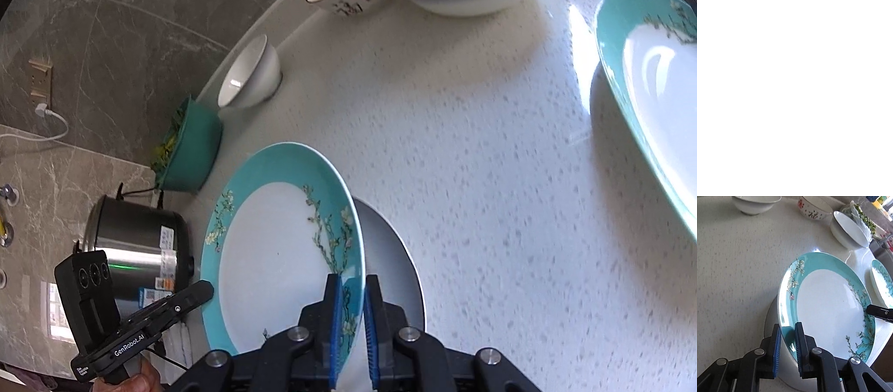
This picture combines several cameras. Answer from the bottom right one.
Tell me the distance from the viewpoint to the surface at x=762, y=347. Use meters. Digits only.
0.079
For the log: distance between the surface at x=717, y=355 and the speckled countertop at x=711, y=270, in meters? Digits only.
0.143
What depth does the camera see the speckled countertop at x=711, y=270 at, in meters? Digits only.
0.186
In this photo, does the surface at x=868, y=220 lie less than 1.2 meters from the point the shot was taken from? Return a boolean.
True
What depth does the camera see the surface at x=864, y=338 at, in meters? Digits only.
0.187
